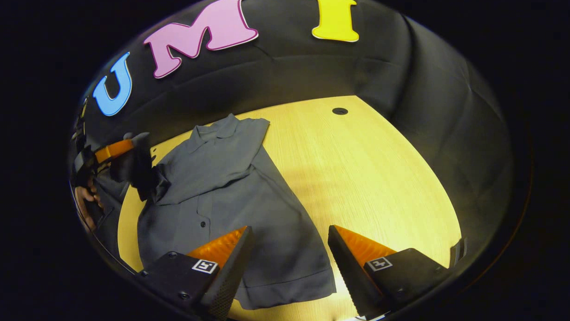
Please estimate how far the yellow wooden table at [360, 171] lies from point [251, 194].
23.1 centimeters.

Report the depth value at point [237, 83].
42.3 centimeters.

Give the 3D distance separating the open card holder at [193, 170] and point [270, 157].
I don't see the open card holder anywhere in the frame.

